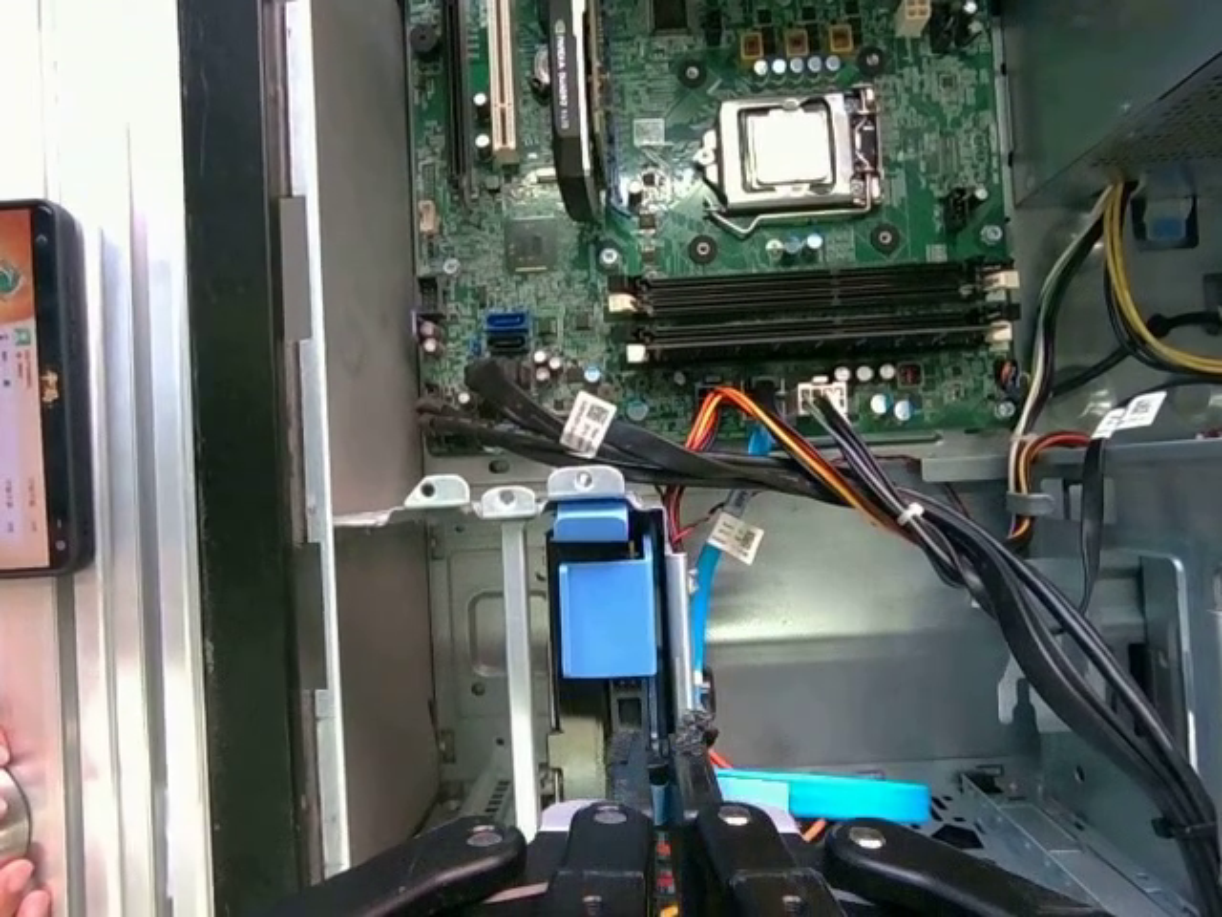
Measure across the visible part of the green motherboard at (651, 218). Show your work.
Real size ~ 24.4 cm
Opposite edges: (417, 218), (1005, 218)
Size in pixels = 1005 - 417 = 588 px
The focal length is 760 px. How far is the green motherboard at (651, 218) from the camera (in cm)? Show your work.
Depth = focal length * real size / size in pixels = 760 * 24.4 / 588 = 31.5 cm
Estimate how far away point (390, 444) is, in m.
0.275
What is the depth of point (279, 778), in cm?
15.6
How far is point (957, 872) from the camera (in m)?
0.099
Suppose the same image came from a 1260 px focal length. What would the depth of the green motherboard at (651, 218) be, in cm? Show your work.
Depth = focal length * real size / size in pixels = 1260 * 24.4 / 588 = 52.3 cm
